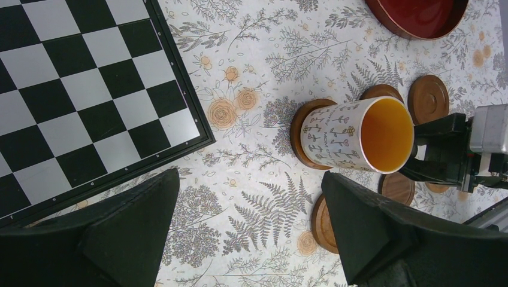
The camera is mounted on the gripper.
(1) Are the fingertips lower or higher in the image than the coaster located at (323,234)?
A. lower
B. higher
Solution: B. higher
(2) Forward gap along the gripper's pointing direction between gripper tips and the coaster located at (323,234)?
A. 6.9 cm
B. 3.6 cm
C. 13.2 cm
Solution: A. 6.9 cm
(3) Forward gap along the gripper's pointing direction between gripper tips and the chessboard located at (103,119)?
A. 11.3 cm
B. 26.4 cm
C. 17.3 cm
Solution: A. 11.3 cm
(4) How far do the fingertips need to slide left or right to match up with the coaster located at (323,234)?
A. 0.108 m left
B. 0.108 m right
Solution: B. 0.108 m right
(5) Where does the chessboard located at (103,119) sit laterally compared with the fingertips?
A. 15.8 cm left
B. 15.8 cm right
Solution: A. 15.8 cm left
